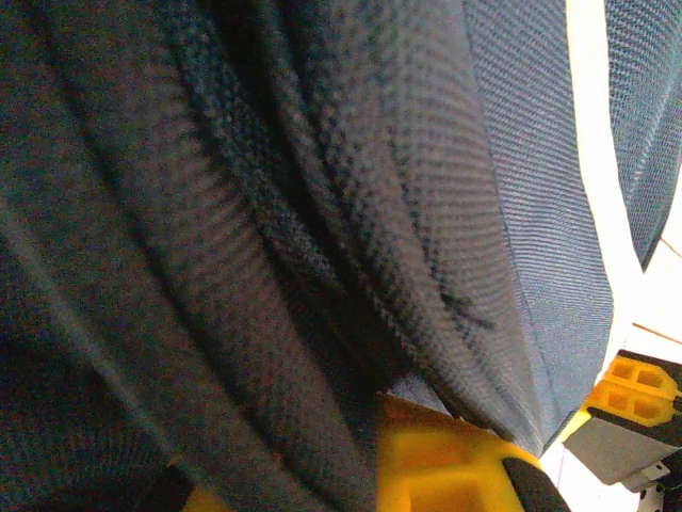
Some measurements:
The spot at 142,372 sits 5.4 centimetres from the camera.
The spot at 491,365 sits 8.1 centimetres from the camera.
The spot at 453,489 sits 5.9 centimetres from the camera.
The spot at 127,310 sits 5.3 centimetres from the camera.
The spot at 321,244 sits 6.5 centimetres from the camera.
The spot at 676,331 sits 51.9 centimetres from the camera.
